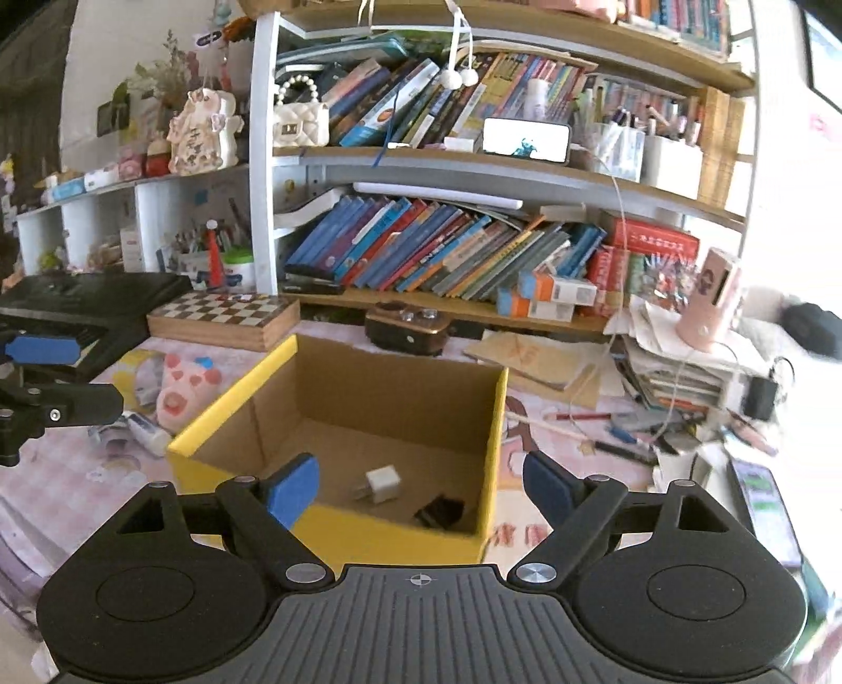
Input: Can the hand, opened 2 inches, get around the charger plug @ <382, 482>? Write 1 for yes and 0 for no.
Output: 1
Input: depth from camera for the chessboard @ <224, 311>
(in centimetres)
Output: ~64.9 centimetres
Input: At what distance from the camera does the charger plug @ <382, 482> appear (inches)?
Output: ~14.2 inches
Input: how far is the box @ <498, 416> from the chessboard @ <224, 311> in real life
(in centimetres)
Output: ~55.3 centimetres
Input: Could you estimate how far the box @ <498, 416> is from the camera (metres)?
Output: ~0.323 metres
